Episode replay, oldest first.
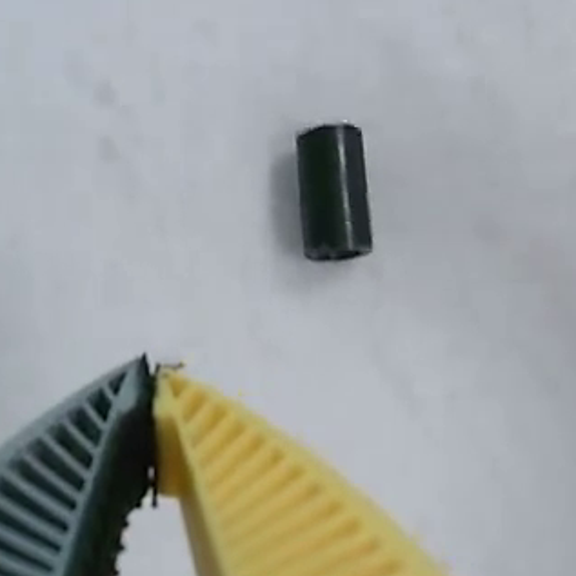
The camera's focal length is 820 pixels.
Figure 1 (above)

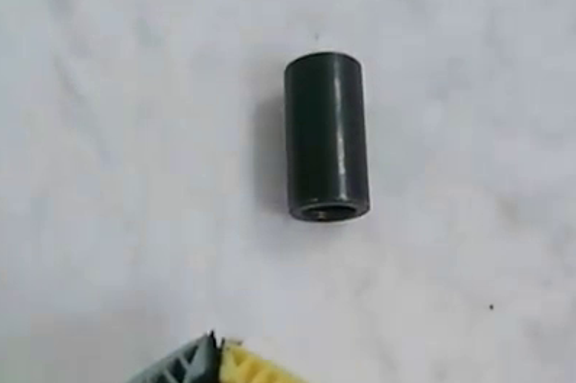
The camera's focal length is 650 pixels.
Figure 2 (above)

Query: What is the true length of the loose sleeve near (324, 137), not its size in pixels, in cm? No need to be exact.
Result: Roughly 4cm.
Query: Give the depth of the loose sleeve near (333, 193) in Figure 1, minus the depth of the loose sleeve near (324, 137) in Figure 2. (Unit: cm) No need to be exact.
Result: 7cm.
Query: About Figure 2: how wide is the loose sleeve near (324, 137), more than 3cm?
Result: No.
